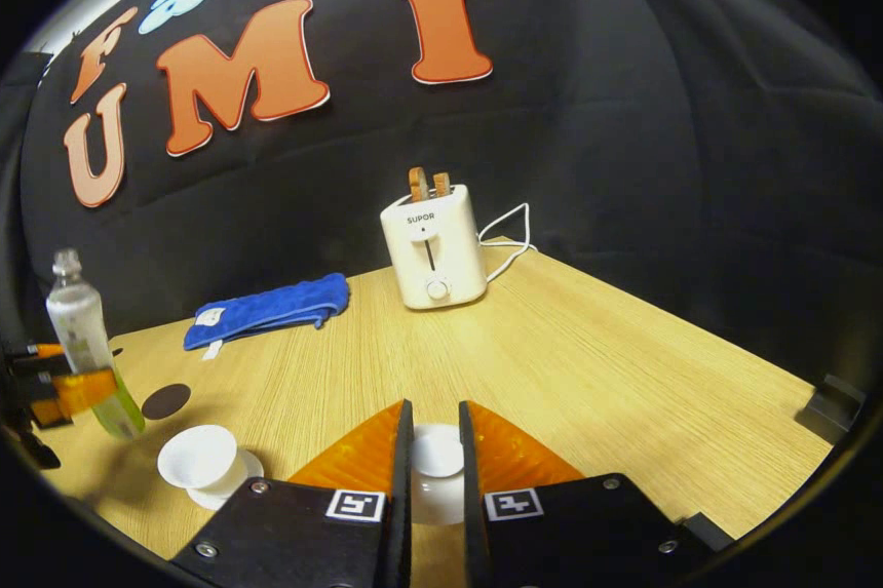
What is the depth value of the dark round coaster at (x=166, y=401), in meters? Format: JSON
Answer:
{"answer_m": 0.315}
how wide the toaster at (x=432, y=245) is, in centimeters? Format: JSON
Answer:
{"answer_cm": 12.2}
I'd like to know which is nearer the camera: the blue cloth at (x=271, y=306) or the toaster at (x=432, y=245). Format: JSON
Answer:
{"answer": "toaster"}
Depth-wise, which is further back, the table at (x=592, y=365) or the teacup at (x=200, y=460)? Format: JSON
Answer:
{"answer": "table"}
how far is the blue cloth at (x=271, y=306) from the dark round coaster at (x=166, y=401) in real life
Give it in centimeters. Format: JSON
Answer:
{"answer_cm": 29.3}
